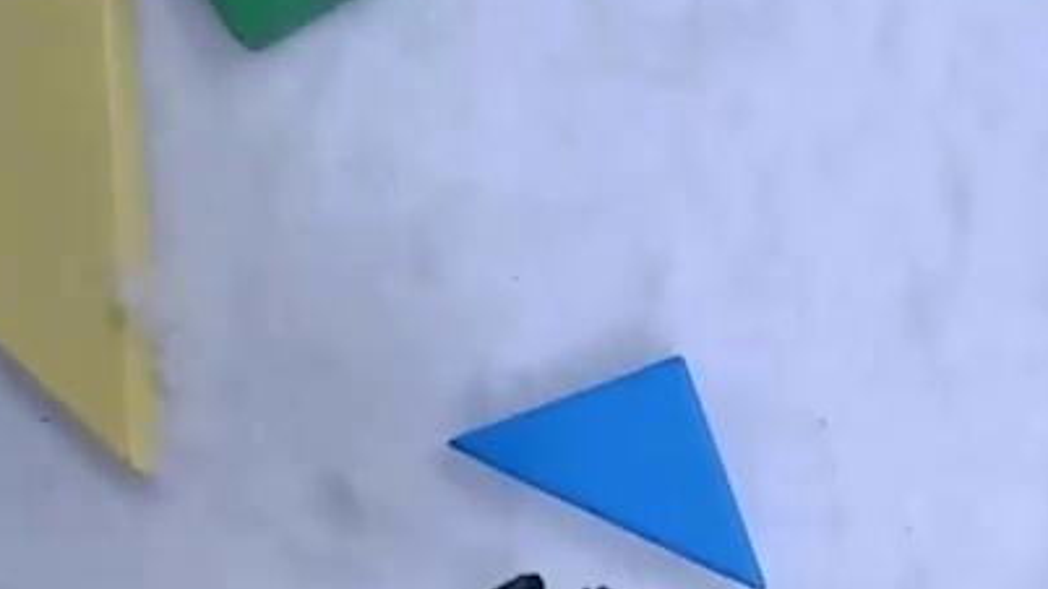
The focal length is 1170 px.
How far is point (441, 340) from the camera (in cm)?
16.7
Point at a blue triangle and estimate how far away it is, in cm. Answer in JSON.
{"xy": [621, 449], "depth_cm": 16.1}
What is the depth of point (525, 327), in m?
0.167
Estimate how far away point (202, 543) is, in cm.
16.9
